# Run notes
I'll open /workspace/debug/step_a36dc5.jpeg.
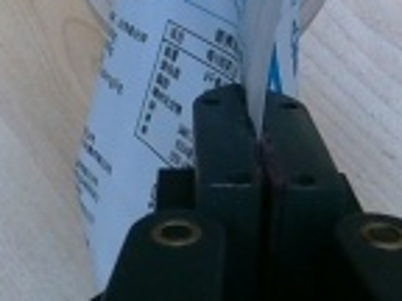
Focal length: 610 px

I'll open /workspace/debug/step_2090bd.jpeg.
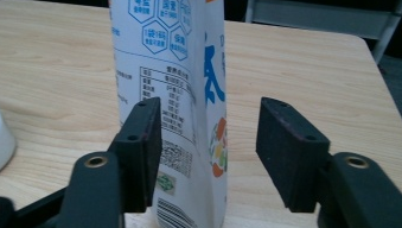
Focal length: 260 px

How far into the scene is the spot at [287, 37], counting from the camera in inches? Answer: ~16.8 inches
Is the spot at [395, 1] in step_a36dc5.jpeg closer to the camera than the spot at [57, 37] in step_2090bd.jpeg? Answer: yes
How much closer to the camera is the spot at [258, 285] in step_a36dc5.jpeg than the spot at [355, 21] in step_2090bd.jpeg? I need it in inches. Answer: 51.7 inches
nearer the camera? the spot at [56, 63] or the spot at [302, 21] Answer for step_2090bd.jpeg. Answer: the spot at [56, 63]
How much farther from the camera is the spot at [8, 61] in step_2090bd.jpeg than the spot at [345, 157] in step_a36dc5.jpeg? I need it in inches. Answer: 3.8 inches
